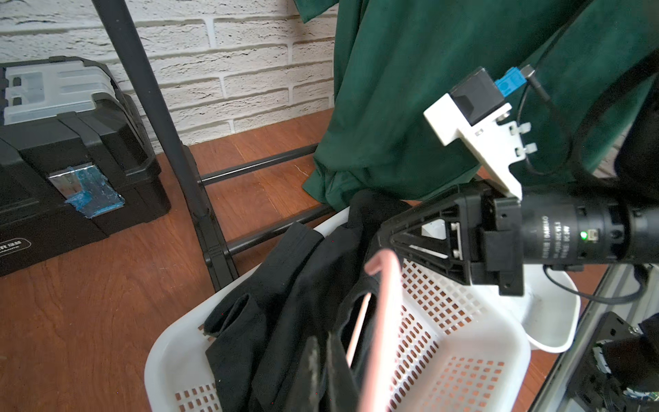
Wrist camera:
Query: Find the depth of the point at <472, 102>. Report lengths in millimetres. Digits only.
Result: 163
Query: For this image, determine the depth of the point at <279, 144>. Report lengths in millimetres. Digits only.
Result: 572
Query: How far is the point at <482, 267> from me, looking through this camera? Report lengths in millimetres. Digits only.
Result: 179
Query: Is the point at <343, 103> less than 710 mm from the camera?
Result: yes
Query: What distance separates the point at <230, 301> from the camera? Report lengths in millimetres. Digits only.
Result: 248
